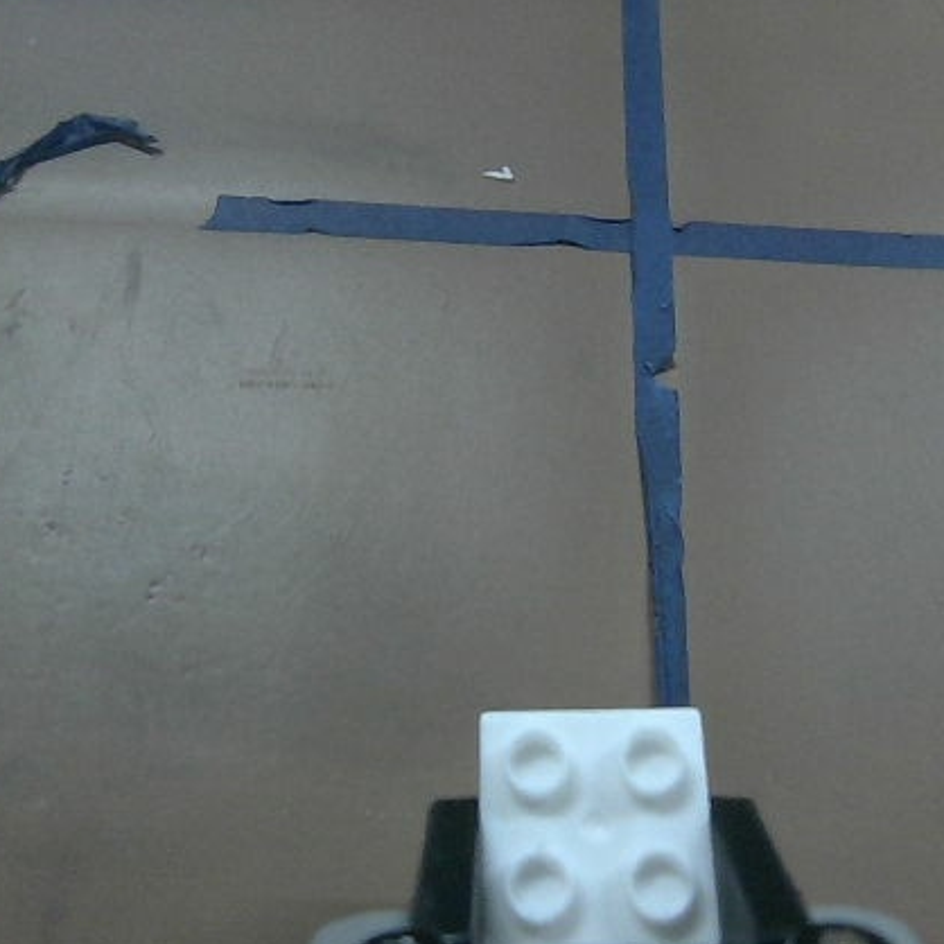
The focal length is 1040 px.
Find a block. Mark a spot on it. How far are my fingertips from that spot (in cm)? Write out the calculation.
Where the fingertips would meet: at (594, 873), depth ≈ 16.0 cm
Block: at (592, 793), depth ≈ 14.3 cm
Ahead = object depth - fingertip depth = 14.3 - 16.0 = -1.7 cm
Right of the fingertips ≈ -0.1 cm
Down from the fingertips ≈ -1.7 cm
Distance = sqrt(ahead^2 + right^2 + down^2) = sqrt((-1.7)^2 + (-0.1)^2 + (-1.7)^2) = 2.4 cm
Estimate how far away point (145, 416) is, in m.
0.23
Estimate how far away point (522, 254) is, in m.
0.25
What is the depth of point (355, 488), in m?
0.22
